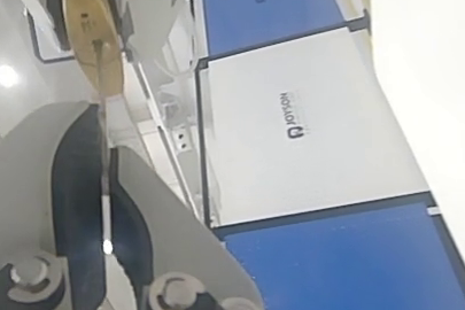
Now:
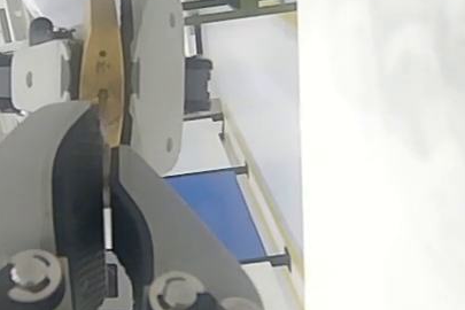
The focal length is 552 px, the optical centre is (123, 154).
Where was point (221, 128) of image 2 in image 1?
out of view
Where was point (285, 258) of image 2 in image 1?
[364, 21]
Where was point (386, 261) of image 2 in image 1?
out of view
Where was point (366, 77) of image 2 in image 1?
out of view
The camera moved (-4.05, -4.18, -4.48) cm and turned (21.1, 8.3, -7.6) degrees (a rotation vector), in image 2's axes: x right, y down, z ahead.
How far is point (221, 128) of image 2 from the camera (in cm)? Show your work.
In image 1: out of view, so can't triangulate
Depth by eye ≈ 581.4 cm
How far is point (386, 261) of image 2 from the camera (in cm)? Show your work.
In image 1: out of view, so can't triangulate
Depth by eye ≈ 48.3 cm
